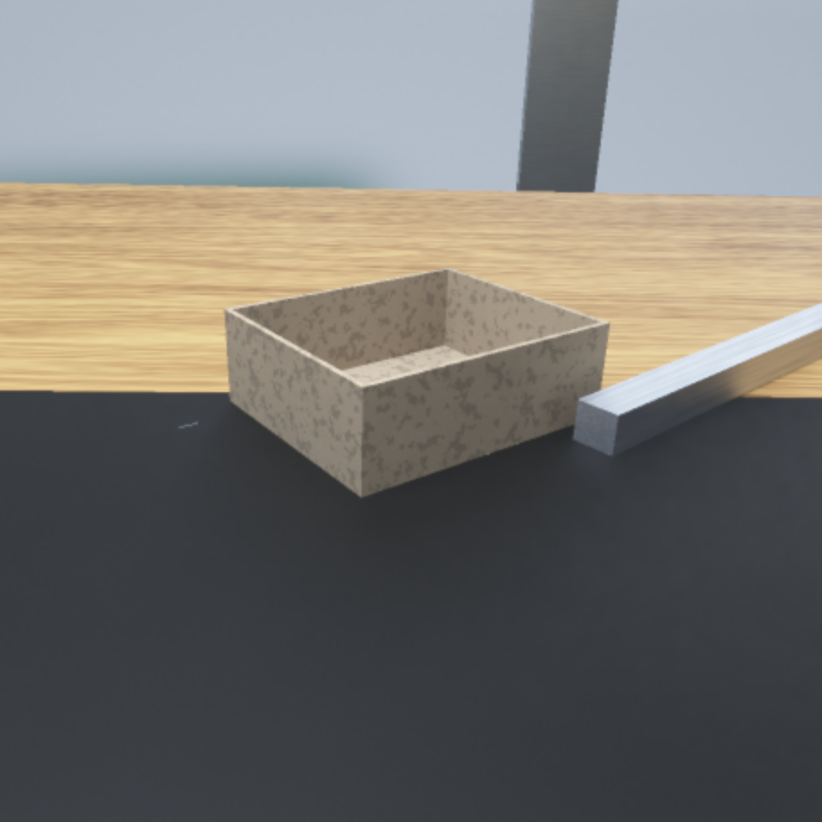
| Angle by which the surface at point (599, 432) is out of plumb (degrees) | 0 |
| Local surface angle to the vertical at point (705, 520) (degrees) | 90 |
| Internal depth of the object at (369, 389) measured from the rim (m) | 0.029 |
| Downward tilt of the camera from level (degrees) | 24 |
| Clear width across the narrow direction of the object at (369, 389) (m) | 0.071 |
